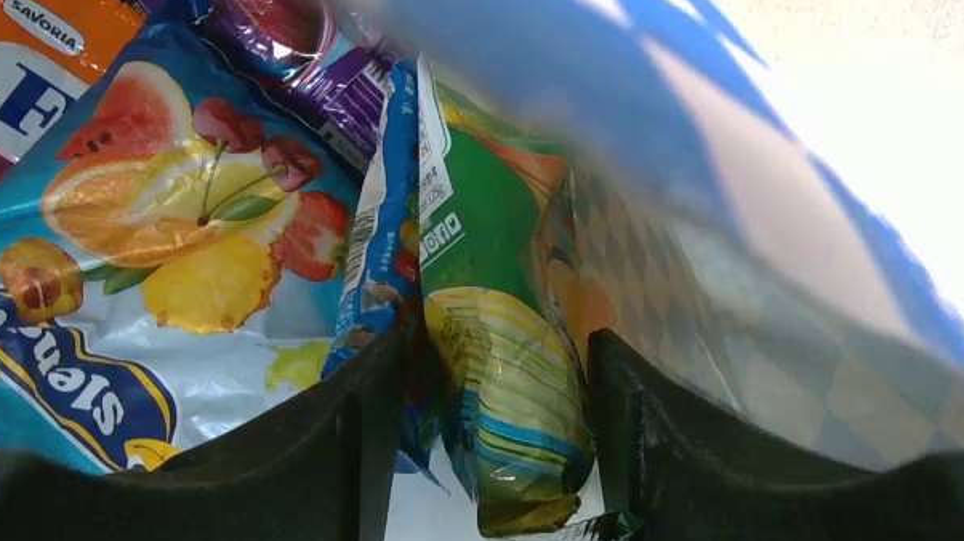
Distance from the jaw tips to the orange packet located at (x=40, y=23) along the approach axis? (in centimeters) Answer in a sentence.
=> Moving straight along its axis, the tool tip reaches the level of the orange packet located at (x=40, y=23) after 10.2 cm.
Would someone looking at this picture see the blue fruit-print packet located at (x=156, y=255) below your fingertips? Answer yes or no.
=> No.
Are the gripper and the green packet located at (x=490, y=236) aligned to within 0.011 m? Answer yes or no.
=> no
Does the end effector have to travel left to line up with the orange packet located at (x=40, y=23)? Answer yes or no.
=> yes
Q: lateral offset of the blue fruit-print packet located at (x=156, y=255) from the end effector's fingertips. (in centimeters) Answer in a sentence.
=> The lateral shift required before the jaws line up with the blue fruit-print packet located at (x=156, y=255) is 10.4 cm to the left.
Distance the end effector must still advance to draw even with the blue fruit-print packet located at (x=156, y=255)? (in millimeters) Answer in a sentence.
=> The forward distance from the fingertips along the approach axis to the blue fruit-print packet located at (x=156, y=255) is 43 mm.
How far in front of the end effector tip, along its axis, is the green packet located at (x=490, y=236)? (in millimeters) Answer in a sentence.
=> The forward distance from the fingertips along the approach axis to the green packet located at (x=490, y=236) is 10 mm.
